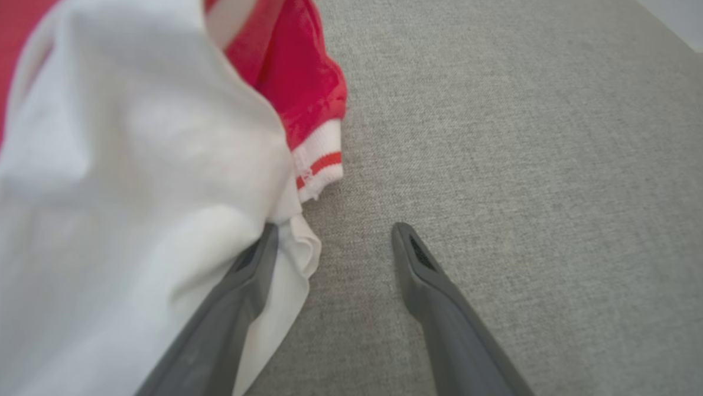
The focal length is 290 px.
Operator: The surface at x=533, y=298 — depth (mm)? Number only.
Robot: 97
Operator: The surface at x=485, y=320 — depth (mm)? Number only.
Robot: 93
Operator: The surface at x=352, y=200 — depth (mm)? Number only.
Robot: 109
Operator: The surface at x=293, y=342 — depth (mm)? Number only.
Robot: 87
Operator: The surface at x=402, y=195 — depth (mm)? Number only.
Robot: 112
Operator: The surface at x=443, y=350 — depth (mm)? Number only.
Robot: 66
